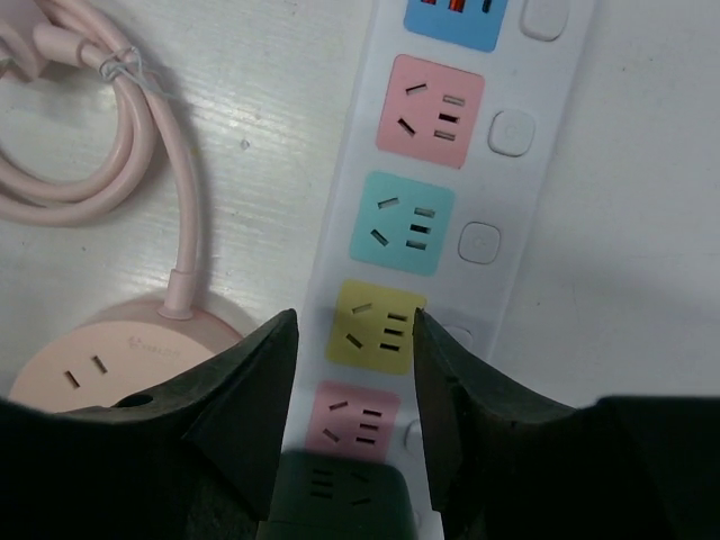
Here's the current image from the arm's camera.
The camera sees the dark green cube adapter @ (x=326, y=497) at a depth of 0.155 m.
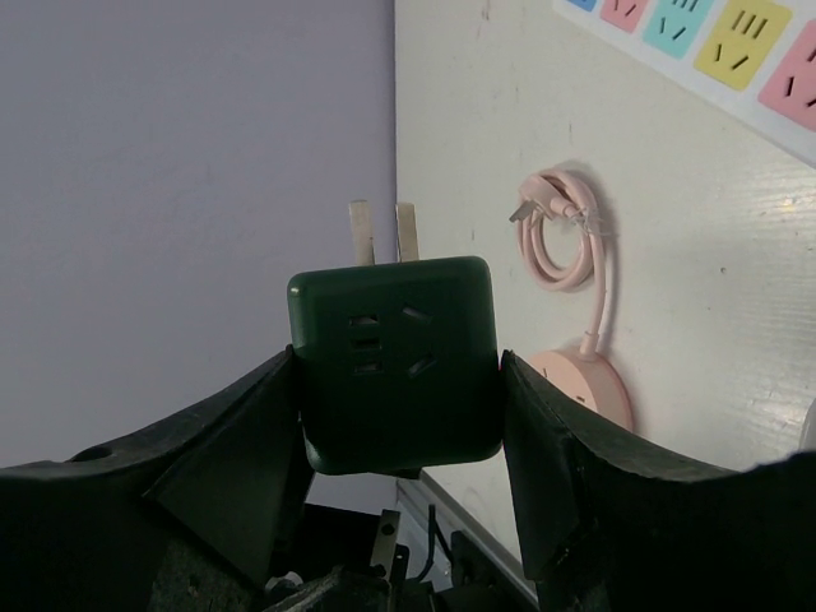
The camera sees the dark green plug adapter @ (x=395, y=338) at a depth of 0.134 m.
